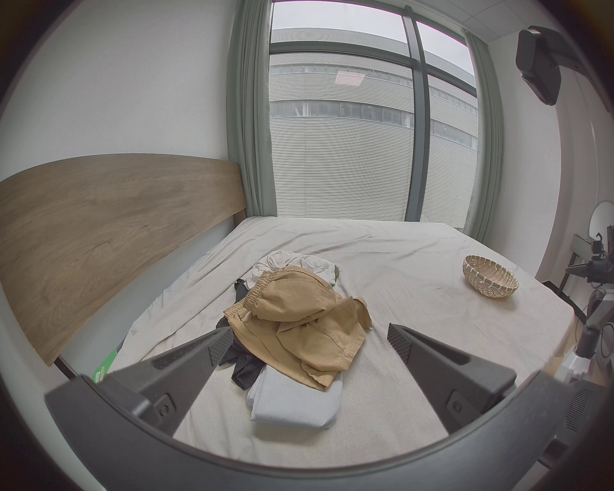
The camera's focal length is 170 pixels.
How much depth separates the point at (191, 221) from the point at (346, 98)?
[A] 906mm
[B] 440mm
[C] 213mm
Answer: B
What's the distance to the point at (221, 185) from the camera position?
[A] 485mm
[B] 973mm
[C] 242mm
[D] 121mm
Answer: B
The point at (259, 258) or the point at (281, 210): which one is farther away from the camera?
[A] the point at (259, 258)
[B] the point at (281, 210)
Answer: B
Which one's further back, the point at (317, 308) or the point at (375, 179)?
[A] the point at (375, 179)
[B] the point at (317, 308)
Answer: A
